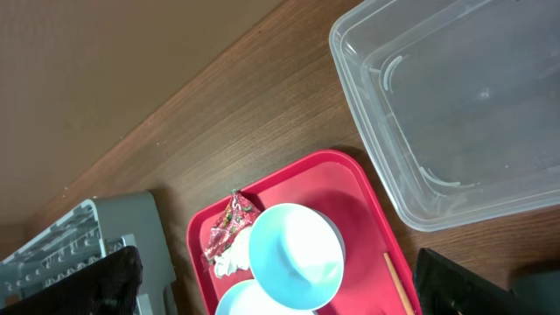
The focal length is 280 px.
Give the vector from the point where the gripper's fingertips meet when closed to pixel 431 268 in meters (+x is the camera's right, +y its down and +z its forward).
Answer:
(0.046, -0.001, -0.010)

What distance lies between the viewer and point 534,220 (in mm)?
250

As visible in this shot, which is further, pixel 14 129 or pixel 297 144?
pixel 14 129

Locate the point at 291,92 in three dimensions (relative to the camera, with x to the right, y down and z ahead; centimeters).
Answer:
(1.9, -8.5, 37.7)

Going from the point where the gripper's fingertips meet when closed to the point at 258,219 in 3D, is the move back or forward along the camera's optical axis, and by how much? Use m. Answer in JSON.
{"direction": "forward", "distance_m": 0.240}

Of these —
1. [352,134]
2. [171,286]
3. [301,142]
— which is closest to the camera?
[352,134]

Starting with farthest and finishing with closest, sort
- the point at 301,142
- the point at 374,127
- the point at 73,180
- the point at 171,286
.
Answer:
the point at 73,180, the point at 171,286, the point at 301,142, the point at 374,127

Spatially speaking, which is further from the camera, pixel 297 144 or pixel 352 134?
pixel 297 144

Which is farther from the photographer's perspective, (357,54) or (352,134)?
(352,134)

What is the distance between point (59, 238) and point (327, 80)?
0.607 m

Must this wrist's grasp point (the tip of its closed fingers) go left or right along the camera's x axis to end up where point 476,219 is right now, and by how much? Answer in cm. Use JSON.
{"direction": "right", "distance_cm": 13.6}

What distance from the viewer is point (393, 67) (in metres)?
0.309

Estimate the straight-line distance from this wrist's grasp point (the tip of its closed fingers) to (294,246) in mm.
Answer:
281

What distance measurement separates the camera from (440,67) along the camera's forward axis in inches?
11.31

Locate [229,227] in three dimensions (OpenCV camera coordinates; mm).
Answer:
(-68, 102, 405)

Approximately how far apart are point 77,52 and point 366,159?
14.34 inches

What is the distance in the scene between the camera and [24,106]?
1.272 feet

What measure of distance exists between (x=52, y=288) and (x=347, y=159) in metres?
0.292

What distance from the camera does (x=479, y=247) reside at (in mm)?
270

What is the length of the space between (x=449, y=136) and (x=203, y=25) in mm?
321

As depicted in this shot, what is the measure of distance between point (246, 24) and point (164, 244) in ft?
1.255

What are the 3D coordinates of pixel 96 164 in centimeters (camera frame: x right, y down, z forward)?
(-39.7, 1.8, 61.9)

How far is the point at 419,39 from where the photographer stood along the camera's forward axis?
295 millimetres

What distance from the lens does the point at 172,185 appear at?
0.492 m

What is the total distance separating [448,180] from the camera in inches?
11.14

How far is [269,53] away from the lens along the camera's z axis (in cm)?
39.6

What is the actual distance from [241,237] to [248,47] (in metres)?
0.271
